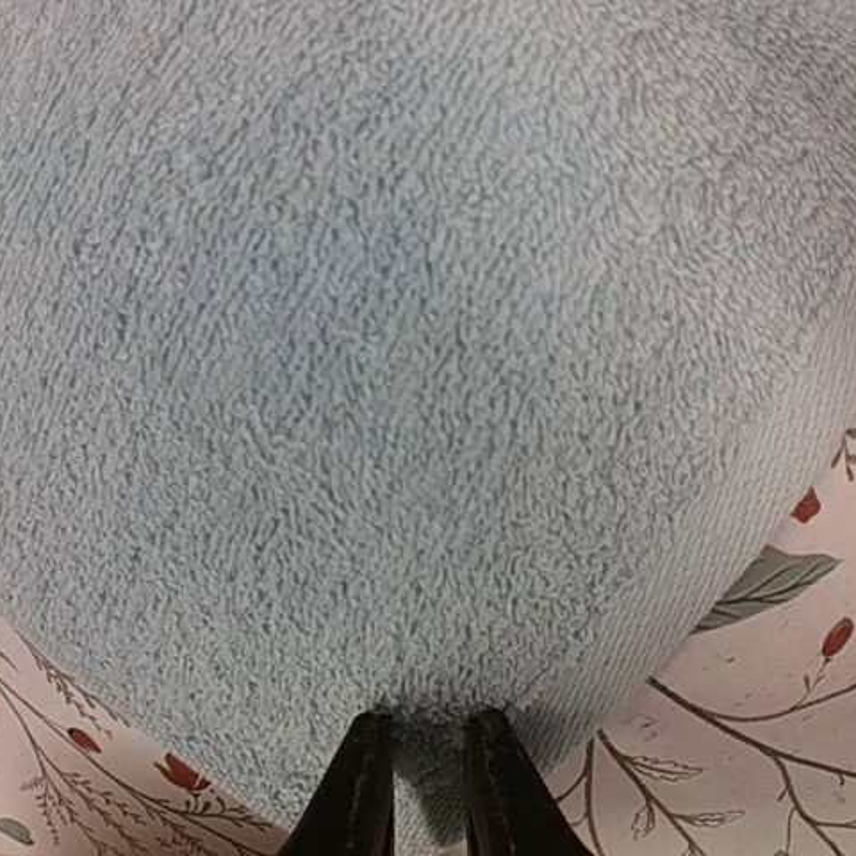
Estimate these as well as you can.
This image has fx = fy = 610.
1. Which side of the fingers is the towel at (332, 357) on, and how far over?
Left by 1.3 cm
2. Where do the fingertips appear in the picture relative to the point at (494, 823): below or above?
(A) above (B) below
(A) above
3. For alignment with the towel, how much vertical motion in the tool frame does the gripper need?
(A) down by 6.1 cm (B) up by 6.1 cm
(B) up by 6.1 cm
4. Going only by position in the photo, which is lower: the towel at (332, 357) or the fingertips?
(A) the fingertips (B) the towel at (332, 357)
(A) the fingertips
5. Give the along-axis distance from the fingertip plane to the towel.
1.4 cm
